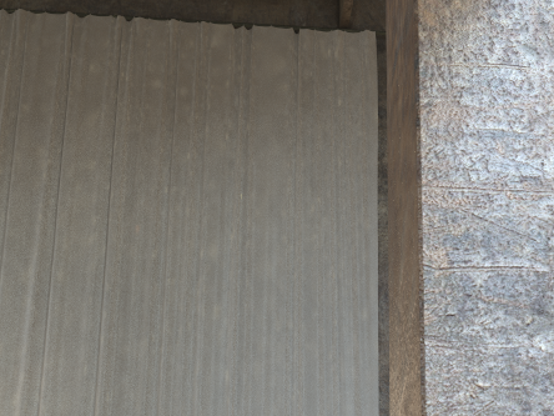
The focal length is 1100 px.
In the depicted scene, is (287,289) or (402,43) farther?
(287,289)

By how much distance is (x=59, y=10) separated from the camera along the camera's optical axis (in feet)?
44.8

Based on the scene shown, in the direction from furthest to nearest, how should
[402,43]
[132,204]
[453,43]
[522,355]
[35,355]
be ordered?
[132,204]
[35,355]
[402,43]
[453,43]
[522,355]

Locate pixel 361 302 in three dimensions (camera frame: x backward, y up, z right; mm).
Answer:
(-12137, -1055, 937)

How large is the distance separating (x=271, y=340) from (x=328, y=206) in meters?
1.72

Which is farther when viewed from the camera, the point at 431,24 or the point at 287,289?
the point at 287,289

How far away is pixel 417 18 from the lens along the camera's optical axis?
11.7ft

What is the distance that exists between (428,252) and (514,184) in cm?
36

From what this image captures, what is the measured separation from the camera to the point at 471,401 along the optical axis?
3.04m

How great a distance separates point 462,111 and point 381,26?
10.6 m

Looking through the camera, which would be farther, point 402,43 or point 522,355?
point 402,43

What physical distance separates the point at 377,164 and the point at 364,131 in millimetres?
436

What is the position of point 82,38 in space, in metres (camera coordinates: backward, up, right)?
(-13.32, 1.96, -2.27)

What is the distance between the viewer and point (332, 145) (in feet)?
42.4

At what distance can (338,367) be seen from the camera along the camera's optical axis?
11831mm

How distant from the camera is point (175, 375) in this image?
11680mm

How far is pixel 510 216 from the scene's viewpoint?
10.8 feet

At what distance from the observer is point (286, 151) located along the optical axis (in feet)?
42.1

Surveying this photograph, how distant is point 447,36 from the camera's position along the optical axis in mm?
3537

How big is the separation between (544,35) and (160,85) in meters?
9.84

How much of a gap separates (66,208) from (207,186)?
5.19 feet

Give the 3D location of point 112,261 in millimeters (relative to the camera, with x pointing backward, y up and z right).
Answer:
(-12104, -598, -1792)

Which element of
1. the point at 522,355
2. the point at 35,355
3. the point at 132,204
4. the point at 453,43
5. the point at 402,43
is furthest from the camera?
the point at 132,204
